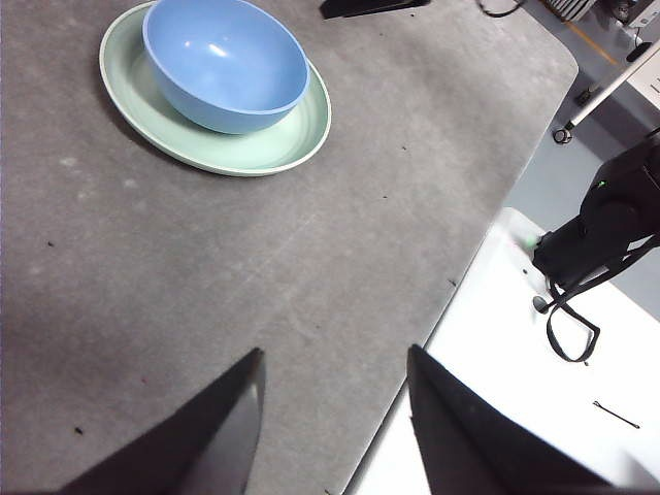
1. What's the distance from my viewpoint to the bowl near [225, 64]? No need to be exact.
about 17 inches
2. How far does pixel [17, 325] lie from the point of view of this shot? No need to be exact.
about 11 inches
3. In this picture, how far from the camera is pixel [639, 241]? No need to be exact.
about 17 inches
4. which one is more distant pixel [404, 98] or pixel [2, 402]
pixel [404, 98]
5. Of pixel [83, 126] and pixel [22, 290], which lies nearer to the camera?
pixel [22, 290]
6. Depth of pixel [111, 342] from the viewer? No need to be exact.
about 12 inches
